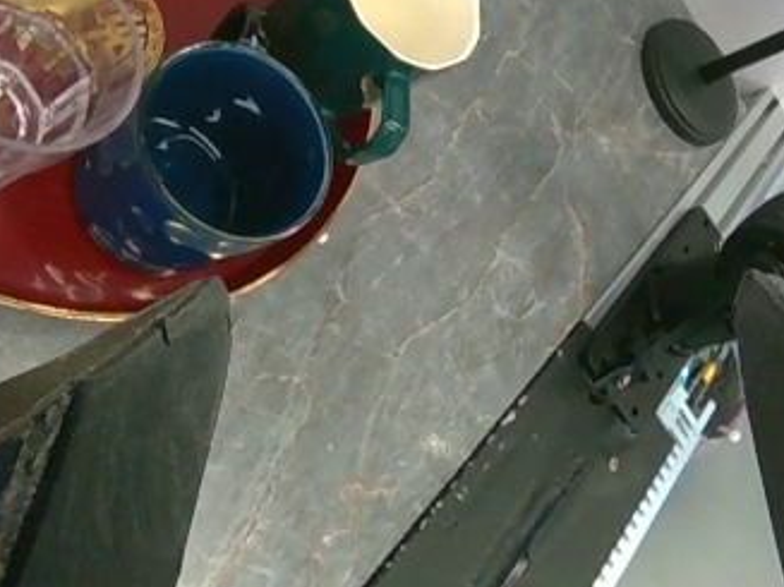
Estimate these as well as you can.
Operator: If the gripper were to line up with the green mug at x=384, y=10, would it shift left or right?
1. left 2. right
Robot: 1. left
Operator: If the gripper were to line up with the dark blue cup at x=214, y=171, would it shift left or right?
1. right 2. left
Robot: 2. left
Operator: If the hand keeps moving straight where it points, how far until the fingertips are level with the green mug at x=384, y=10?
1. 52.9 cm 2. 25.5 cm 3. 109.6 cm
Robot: 2. 25.5 cm
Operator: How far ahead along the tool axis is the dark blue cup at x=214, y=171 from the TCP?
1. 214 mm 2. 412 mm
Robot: 1. 214 mm
